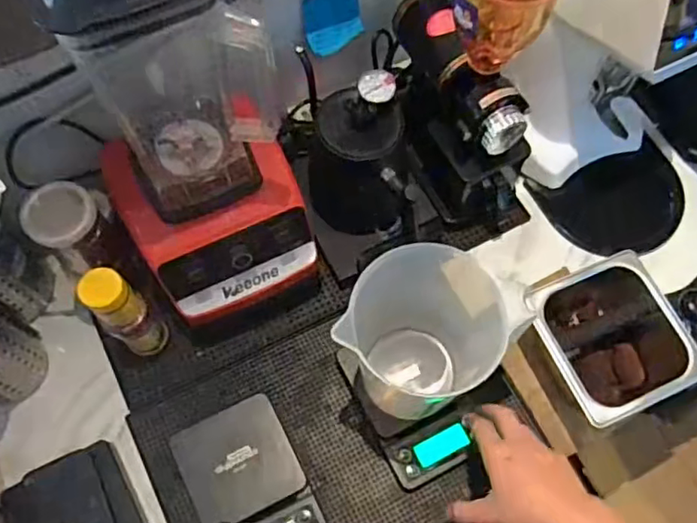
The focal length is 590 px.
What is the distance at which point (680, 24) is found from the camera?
0.616 metres

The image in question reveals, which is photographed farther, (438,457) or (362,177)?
(362,177)

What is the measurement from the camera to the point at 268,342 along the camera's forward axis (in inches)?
30.34

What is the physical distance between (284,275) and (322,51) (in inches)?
11.17

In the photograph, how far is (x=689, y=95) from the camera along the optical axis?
0.823 m

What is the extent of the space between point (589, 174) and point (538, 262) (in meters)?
0.162

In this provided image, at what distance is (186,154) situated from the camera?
63.8 centimetres

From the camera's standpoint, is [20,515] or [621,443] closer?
[20,515]

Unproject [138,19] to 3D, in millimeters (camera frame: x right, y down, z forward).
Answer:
(-150, -172, 456)

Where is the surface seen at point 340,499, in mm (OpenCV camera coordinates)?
(-8, 284, 681)

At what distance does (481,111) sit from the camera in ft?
2.230

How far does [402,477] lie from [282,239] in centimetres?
31.3

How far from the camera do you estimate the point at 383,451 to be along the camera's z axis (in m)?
0.696

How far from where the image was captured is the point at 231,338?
2.507ft

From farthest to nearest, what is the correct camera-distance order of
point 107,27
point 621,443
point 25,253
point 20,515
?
point 621,443
point 25,253
point 20,515
point 107,27

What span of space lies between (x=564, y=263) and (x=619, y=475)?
82.0 cm

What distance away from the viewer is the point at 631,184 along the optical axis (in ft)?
2.836

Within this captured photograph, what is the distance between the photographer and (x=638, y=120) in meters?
0.858

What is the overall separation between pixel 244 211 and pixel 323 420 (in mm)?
269

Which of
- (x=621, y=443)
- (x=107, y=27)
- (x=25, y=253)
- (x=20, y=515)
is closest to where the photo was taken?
(x=107, y=27)

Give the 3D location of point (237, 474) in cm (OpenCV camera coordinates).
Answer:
(-12.7, 24.9, 67.3)

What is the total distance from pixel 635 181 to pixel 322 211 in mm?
465

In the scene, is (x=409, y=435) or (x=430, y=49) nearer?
(x=409, y=435)
